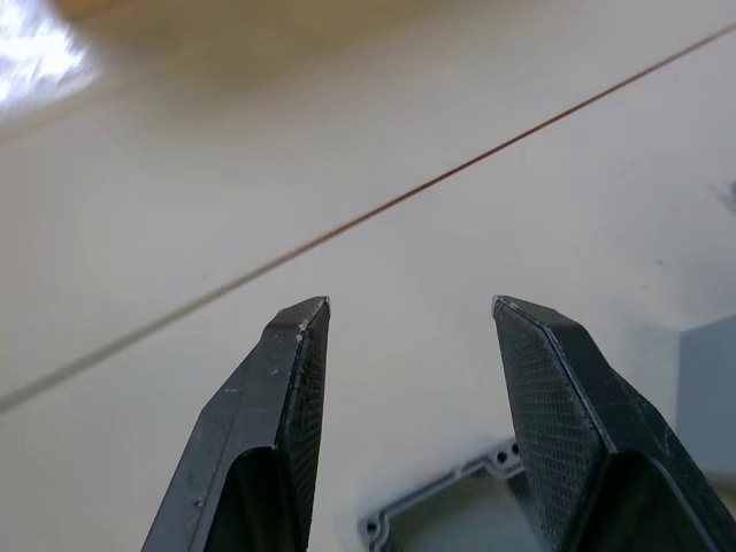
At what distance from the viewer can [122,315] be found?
199 millimetres

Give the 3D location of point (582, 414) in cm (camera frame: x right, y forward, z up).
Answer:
(2.9, 6.1, -1.9)

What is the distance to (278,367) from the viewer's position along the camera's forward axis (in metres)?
0.07

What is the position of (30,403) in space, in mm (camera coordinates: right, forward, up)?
(-137, 182, -52)

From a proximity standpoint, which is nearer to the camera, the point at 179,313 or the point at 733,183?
the point at 179,313

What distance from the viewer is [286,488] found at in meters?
0.06

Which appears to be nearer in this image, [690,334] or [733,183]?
[690,334]

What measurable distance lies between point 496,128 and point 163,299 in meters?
0.20

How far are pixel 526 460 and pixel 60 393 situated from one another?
0.612 ft

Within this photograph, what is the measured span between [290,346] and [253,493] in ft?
0.07

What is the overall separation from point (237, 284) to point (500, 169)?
0.15m

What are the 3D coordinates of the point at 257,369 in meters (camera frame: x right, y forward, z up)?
(-0.017, 0.069, -0.014)

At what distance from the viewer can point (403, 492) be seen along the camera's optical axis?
0.14 m

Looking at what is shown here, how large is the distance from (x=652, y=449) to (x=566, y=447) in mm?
12

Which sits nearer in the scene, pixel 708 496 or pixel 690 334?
pixel 708 496

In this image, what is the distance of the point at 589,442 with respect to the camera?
5.9 cm

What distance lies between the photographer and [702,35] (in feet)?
1.00

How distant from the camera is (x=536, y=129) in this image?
0.865ft

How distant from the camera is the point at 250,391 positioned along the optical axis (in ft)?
0.22

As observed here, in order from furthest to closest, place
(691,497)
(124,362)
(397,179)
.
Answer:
(397,179)
(124,362)
(691,497)

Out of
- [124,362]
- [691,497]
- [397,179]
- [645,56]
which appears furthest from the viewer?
[645,56]

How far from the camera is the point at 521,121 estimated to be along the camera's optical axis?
0.867ft
